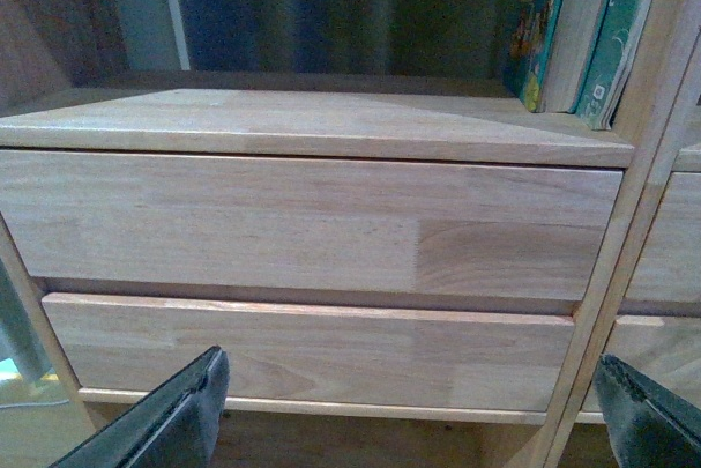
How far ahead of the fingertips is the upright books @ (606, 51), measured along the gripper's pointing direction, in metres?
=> 0.359 metres
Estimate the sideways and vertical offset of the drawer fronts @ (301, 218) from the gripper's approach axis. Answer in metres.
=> left: 0.068 metres, then down: 0.098 metres
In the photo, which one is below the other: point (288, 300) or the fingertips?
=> the fingertips
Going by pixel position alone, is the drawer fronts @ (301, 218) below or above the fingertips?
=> above
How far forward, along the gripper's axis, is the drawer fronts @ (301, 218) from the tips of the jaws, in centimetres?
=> 30.5 centimetres
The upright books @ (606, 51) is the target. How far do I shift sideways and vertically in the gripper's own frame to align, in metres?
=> right: 0.198 metres, then up: 0.036 metres
